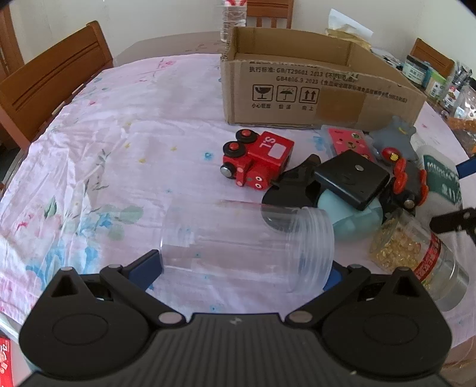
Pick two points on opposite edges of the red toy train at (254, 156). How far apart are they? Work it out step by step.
Real size ~ 4.8 cm
Endpoints: (245, 185), (263, 132)
Size in pixels = sqrt((263 - 245)**2 + (185 - 132)**2) = 56 px
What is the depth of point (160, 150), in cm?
21.1
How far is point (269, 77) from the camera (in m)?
0.183
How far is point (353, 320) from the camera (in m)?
0.052
